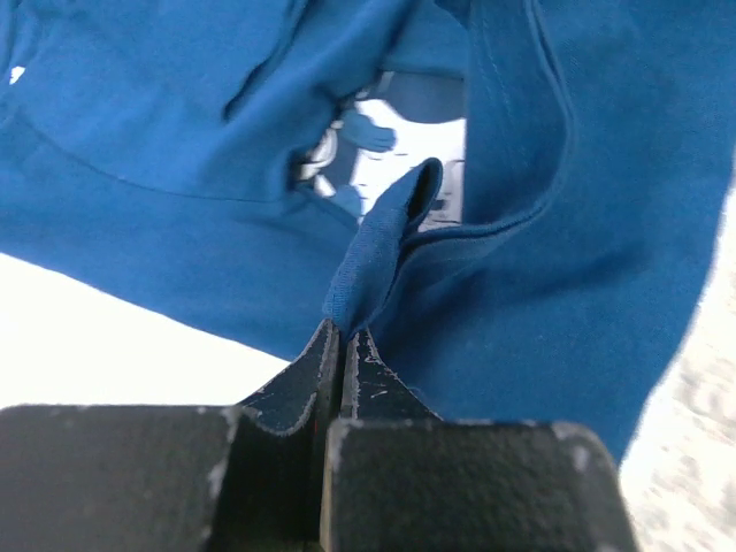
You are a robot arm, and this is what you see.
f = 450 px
point [177, 22] depth from viewpoint = 9.5 inches
point [520, 147] distance from viewpoint = 7.1 inches
depth of point [660, 36] = 7.3 inches
more remote of point [284, 518] and point [623, 77] = Point [623, 77]
depth to point [286, 359] = 9.2 inches
range point [660, 36] to point [284, 518] = 9.0 inches
measured depth of point [254, 23] = 8.9 inches
